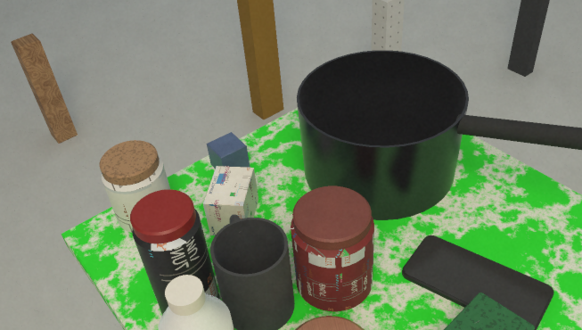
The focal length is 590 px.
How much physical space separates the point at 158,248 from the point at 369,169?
25.2cm

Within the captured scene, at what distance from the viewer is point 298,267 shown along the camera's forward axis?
59.3 cm

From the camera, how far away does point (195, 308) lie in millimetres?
454

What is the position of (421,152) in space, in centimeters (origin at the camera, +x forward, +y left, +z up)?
(64.2, -14.0, 1.3)

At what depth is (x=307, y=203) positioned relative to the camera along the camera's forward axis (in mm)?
579

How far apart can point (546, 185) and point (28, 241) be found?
1671 millimetres

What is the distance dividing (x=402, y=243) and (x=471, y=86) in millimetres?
1839

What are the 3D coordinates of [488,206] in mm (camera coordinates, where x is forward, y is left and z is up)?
(711, -237, -50)

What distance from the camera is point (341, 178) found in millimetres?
680

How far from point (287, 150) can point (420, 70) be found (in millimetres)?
206

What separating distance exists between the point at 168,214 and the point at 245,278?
0.299 ft

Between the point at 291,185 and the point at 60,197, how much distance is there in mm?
1522

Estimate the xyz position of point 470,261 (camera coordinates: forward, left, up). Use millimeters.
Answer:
(640, -193, -105)

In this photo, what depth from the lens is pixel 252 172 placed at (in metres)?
0.708

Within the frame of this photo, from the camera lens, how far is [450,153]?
26.66 inches

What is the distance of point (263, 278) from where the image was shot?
21.34 inches

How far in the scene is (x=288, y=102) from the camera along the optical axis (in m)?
2.384

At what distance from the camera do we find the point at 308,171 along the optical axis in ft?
2.416
